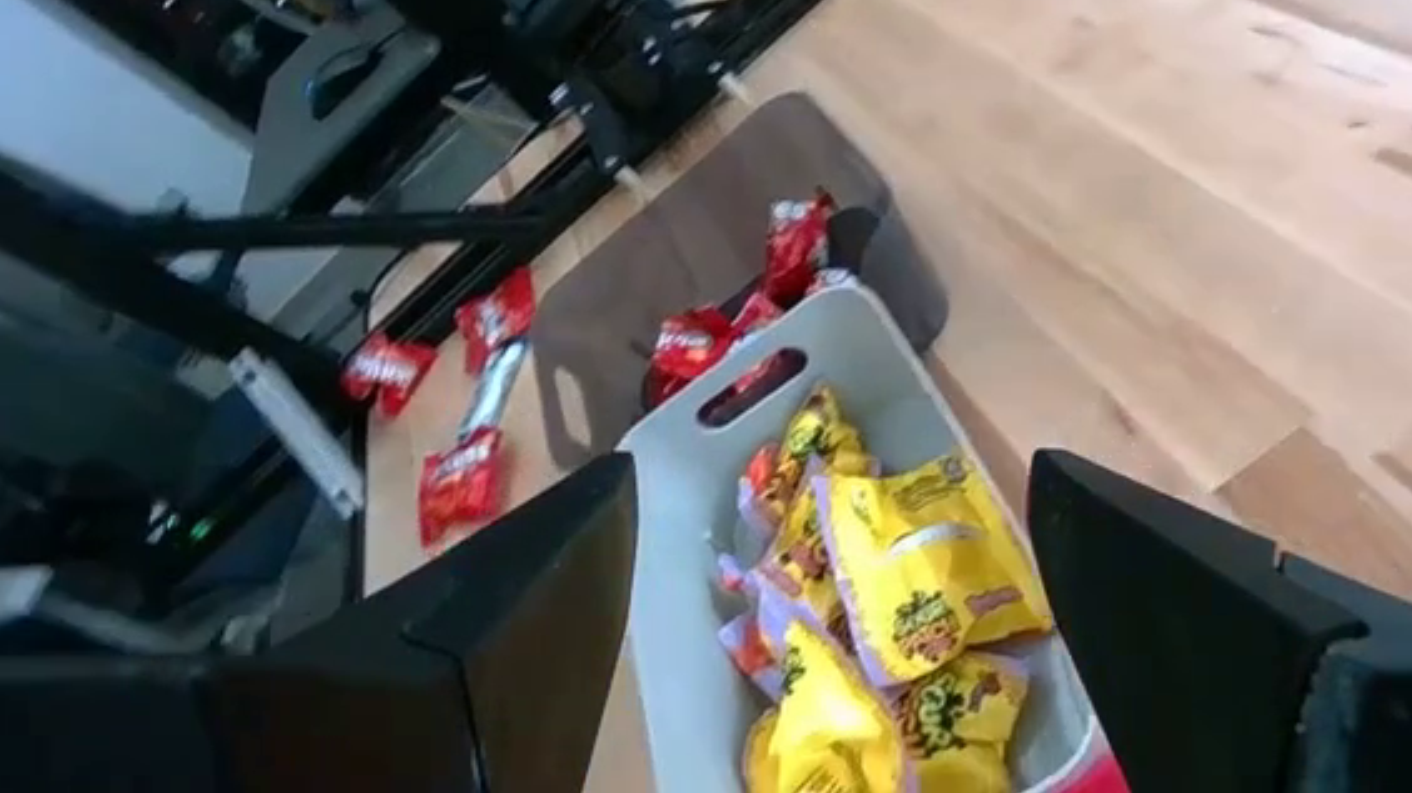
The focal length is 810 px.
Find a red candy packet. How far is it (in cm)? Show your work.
Position in the image: (797, 231)
Edges: (767, 242), (826, 251)
Span in pixels = sqrt((826 - 767)^2 + (251 - 242)^2) = 60 px
True span: about 3.2 cm
Depth = focal length * true span / span in pixels = 810 * 3.2 / 60 = 43.2 cm
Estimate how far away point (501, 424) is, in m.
0.564
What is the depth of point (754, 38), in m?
0.627
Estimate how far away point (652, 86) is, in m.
0.621
